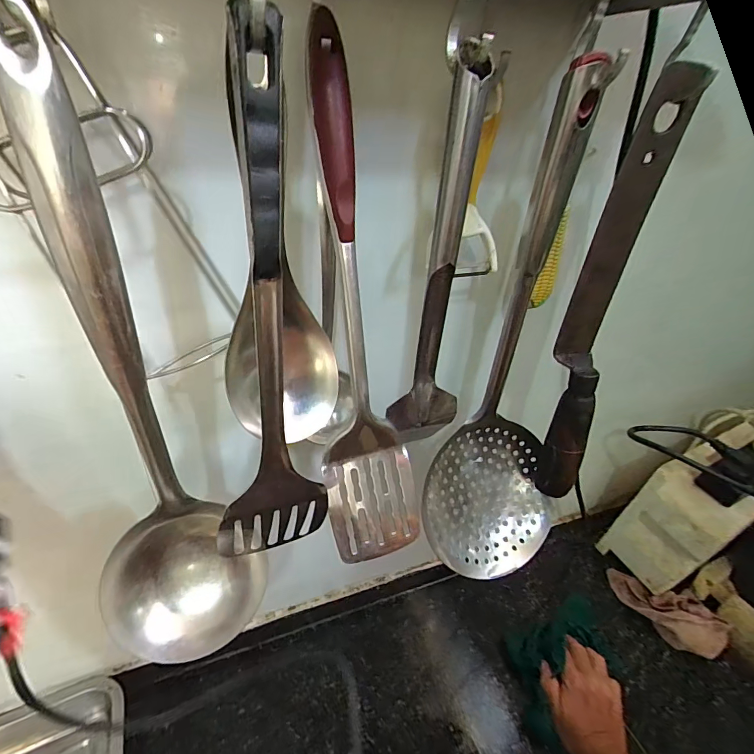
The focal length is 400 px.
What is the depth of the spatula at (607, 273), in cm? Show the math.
Endpoints: (686, 60), (539, 492)
Real size ≈ 36.0 cm
Size in pixels = √((686 - 539)² + (492 - 60)²) = 456 px
Depth = focal length × real size / size in pixels = 400 × 36.0 / 456 = 31.6 cm
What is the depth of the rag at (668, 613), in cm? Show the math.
Endpoints: (612, 568), (717, 657)
Real size ≈ 21.6 cm
Size in pixels = √((717 - 612)² + (657 - 568)²) = 138 px
Depth = focal length × real size / size in pixels = 400 × 21.6 / 138 = 62.6 cm
